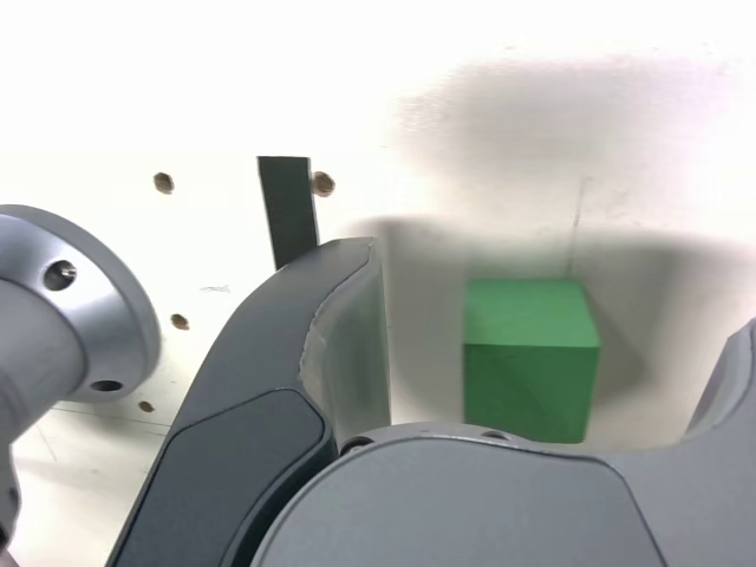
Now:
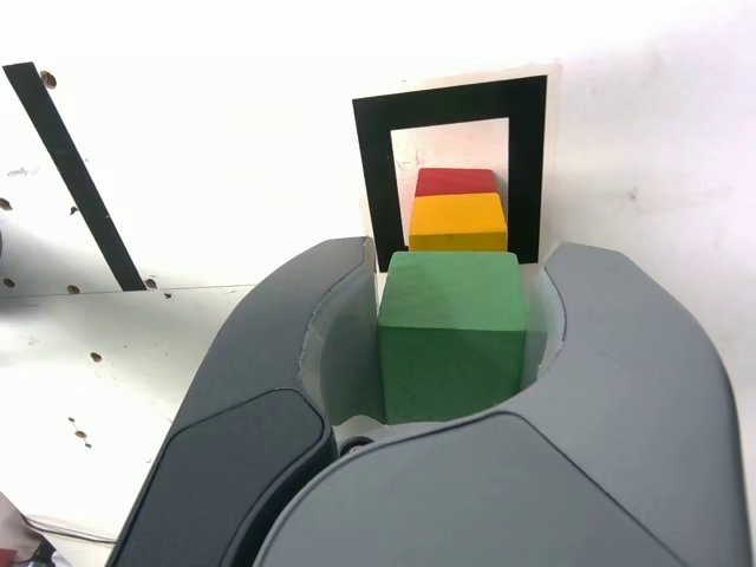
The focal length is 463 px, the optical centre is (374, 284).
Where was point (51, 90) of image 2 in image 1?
[319, 197]
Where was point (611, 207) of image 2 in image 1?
out of view
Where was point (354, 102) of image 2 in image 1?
out of view
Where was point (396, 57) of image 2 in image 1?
out of view
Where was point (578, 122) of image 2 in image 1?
out of view
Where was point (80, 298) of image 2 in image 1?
hidden
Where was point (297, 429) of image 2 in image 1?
on the gripper
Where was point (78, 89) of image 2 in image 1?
[364, 203]
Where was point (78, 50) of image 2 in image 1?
[392, 153]
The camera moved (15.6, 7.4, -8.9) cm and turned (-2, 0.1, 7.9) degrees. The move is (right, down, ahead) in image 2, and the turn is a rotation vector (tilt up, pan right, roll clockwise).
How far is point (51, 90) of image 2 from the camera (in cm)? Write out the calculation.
In image 1: (319, 197)
Lens distortion: small
Without the rotation = (319, 197) rotated by (2, -0.1, -7.9) degrees = (305, 189)
Parallax in x = 305 - 51 = 254 px
Pixels from centre = 305 - 374 = -69 px
Depth = (focal length · move right - pixels from centre · move ahead) / parallax = (463 · 15.6 - (-69) · (-8.9)) / 254 = (7222.8 - 614.1) / 254 = 6608.7 / 254 = 26.0 cm
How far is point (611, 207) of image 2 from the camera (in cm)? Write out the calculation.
In image 1: out of view, so can't triangulate
Depth by eye ≈ 25.4 cm
